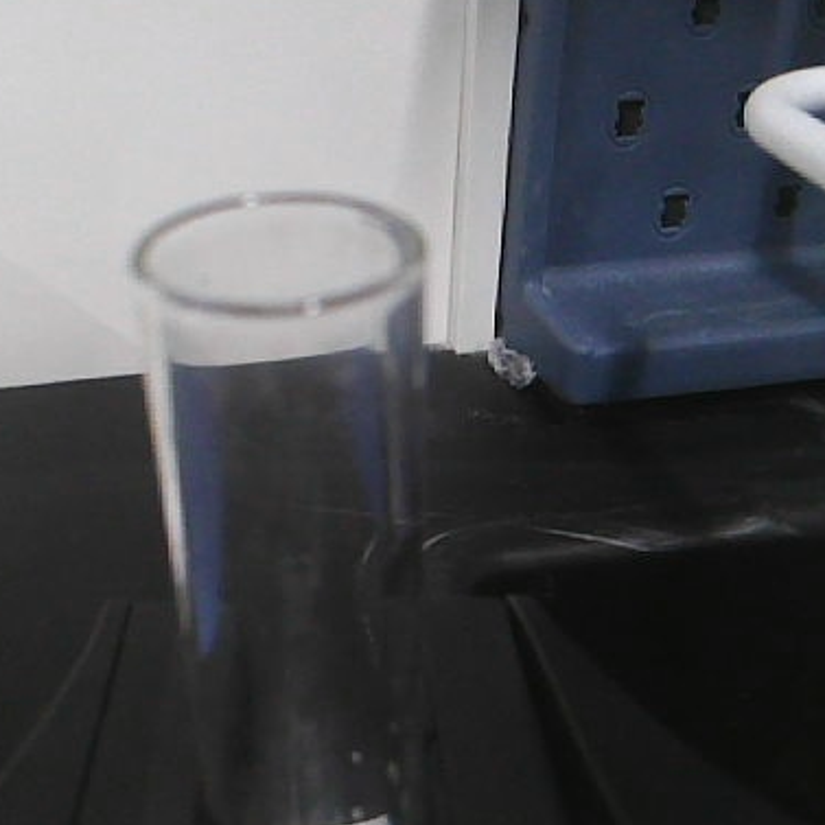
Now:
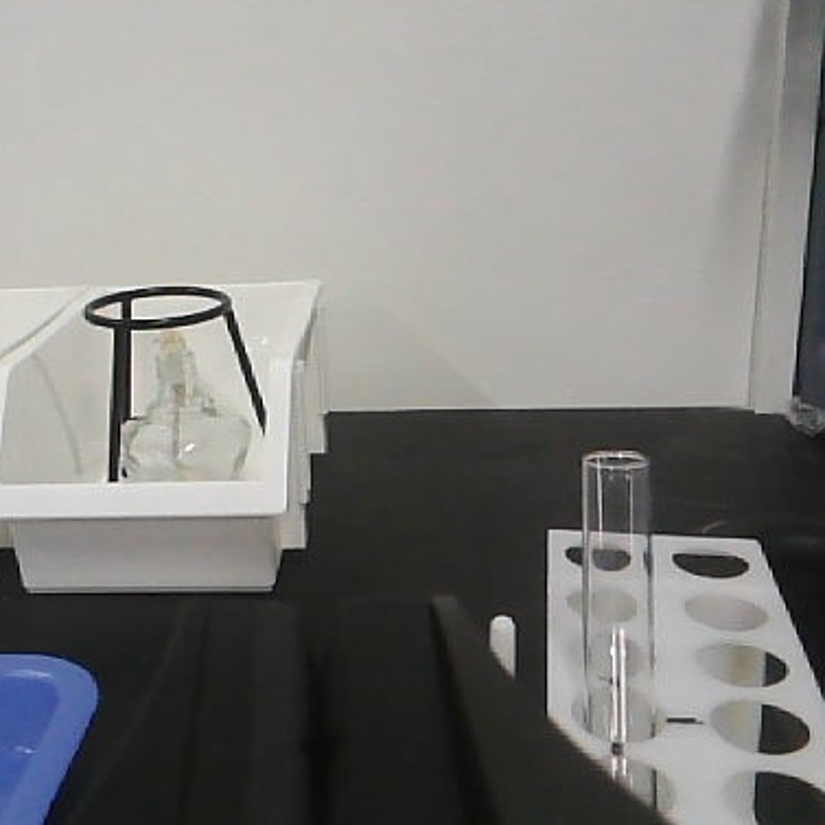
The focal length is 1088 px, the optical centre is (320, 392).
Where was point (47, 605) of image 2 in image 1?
out of view
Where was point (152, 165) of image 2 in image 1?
out of view
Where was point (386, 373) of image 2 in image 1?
[19, 337]
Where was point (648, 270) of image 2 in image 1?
[332, 196]
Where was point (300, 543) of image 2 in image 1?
out of view
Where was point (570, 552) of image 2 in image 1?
out of view
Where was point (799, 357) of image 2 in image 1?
[501, 291]
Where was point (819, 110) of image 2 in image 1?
[520, 0]
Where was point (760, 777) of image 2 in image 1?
out of view
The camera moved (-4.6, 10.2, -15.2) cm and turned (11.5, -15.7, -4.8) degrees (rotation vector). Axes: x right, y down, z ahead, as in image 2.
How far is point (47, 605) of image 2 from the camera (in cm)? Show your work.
Same point in image 1: out of view, so can't triangulate
Depth ≈ 53.8 cm
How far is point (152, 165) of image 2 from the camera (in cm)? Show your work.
Same point in image 1: out of view, so can't triangulate
Depth ≈ 75.0 cm
